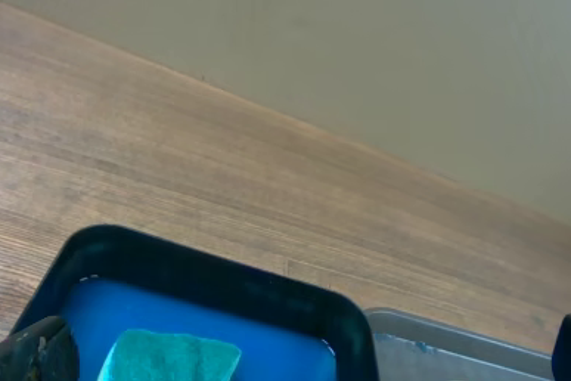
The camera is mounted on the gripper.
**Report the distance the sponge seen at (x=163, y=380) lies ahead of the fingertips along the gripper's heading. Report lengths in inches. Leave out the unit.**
3.5

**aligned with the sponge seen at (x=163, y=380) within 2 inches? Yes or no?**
No

